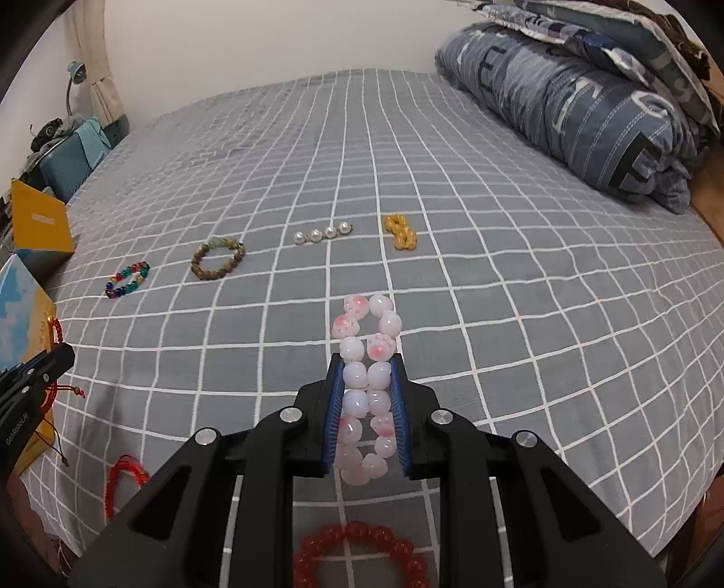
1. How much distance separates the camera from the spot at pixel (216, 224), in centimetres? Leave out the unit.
29.4
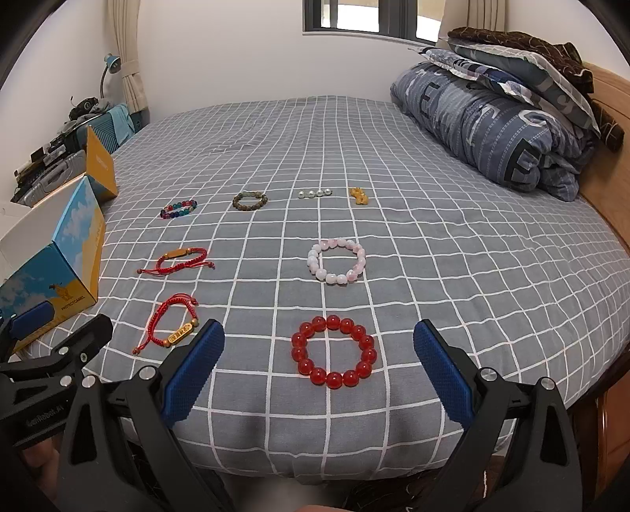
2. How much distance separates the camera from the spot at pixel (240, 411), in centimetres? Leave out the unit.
15.5
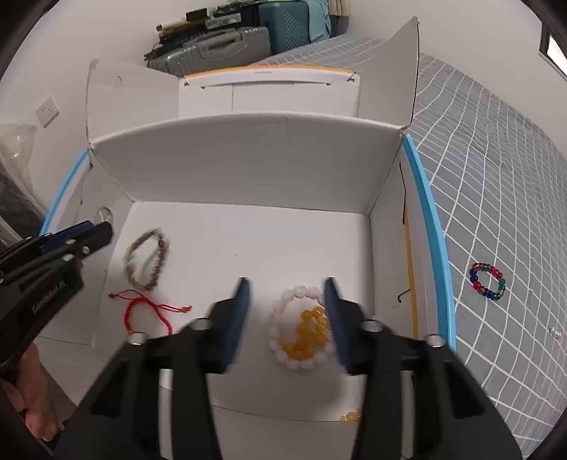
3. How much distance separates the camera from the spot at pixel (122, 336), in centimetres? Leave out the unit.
17.0
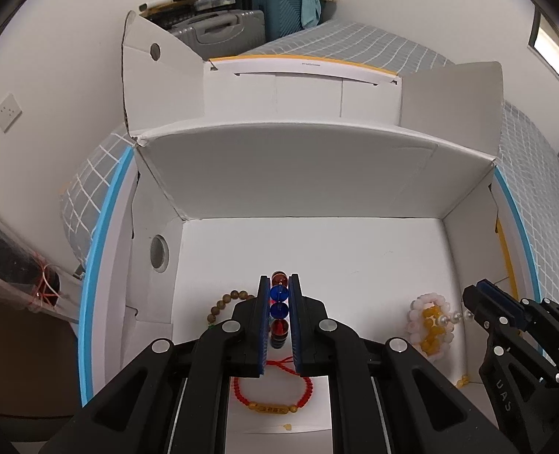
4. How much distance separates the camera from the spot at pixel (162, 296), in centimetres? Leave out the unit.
17.4
